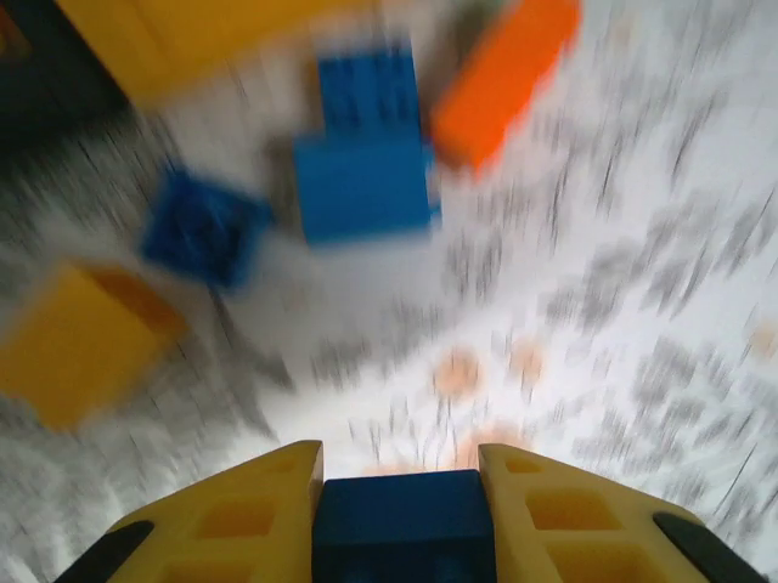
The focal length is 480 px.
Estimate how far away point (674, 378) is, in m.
0.19
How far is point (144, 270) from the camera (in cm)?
16.7
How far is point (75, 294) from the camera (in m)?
0.14
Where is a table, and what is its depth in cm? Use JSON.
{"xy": [608, 304], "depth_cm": 18.3}
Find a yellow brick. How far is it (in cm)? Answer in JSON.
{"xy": [79, 340], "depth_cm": 13.6}
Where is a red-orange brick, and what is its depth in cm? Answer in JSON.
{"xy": [505, 79], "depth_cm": 14.7}
